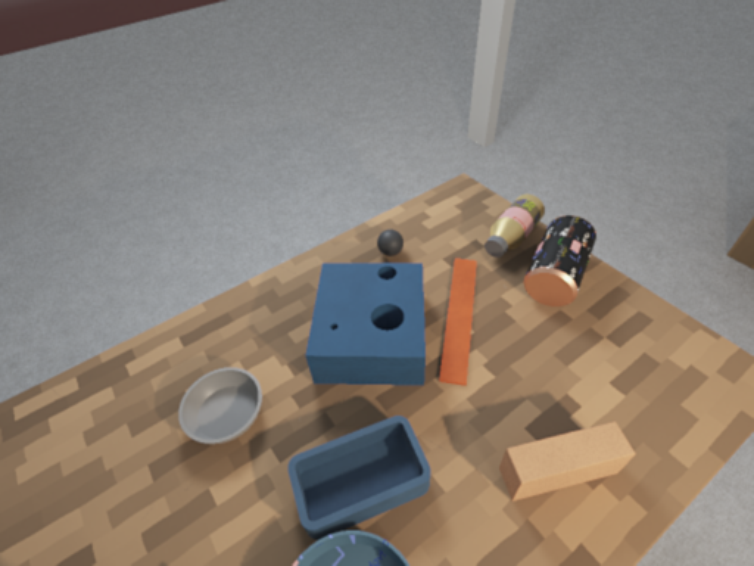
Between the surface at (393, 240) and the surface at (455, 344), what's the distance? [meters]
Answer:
0.178
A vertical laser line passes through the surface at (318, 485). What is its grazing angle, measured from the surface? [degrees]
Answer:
90
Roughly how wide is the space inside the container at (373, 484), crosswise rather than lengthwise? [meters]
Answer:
0.058
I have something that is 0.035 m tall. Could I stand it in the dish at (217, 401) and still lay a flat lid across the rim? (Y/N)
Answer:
N
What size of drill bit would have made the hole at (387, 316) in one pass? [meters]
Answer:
0.039
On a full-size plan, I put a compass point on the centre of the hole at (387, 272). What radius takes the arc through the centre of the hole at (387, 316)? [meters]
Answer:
0.071
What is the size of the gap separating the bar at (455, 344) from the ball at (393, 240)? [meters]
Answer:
0.078
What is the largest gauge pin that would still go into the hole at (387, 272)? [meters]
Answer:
0.024
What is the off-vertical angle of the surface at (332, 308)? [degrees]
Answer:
90
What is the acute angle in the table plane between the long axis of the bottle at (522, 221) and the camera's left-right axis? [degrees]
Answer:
51
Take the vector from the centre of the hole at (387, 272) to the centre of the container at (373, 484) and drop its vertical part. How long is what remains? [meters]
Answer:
0.236
